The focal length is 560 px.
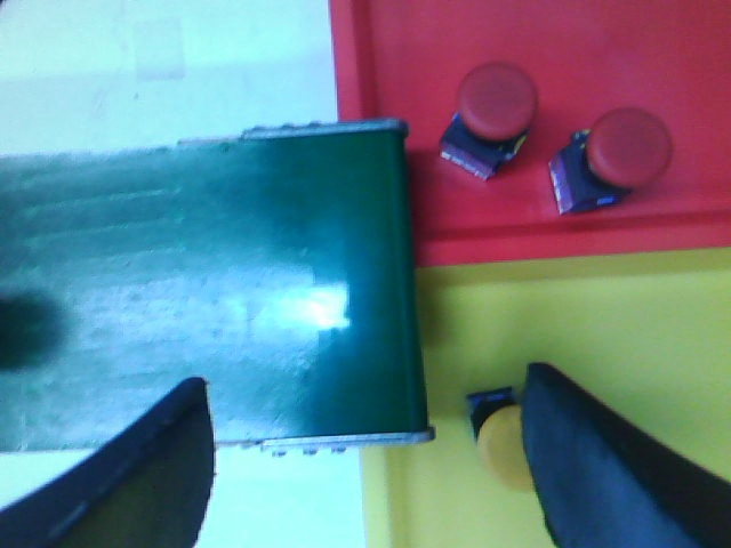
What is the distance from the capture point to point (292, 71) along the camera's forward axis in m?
0.355

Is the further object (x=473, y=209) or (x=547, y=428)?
(x=473, y=209)

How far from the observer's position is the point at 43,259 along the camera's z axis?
274mm

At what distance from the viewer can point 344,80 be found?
1.046 ft

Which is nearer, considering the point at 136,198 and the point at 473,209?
the point at 136,198

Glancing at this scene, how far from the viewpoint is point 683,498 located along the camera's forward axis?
68 mm

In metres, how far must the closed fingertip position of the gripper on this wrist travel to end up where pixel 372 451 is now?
0.199

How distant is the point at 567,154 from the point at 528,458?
23.3 centimetres

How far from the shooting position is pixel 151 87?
0.357 metres

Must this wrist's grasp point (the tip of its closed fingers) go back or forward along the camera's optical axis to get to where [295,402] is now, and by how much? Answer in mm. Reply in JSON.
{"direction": "forward", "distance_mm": 149}

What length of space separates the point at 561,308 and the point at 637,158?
0.104m

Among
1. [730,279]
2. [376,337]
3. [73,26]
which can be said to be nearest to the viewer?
[376,337]

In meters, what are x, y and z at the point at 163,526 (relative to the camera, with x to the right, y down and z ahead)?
(-0.031, 0.041, 0.088)

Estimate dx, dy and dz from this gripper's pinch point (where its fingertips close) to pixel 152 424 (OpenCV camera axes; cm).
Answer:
(-3.7, -0.5, -2.4)

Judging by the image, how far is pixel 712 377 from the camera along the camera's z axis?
12.85 inches

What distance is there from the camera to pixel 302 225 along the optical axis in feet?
0.893

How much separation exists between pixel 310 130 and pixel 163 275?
0.327 feet

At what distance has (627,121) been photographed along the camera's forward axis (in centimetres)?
26.4

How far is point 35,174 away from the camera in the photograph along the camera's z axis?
0.911ft

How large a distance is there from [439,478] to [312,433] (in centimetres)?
10.3

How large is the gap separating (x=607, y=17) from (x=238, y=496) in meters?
0.364

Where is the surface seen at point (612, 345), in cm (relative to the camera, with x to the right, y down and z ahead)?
(14.6, 4.9, 33.0)

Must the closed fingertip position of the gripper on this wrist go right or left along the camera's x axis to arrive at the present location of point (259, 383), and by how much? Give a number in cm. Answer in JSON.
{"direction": "left", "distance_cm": 5.1}

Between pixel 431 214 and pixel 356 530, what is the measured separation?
19.0 cm

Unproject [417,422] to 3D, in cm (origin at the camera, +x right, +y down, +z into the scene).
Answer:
(2.6, 7.6, 26.3)

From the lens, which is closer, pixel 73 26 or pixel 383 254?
pixel 383 254

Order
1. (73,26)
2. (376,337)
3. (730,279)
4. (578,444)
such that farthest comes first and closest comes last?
(73,26)
(730,279)
(376,337)
(578,444)
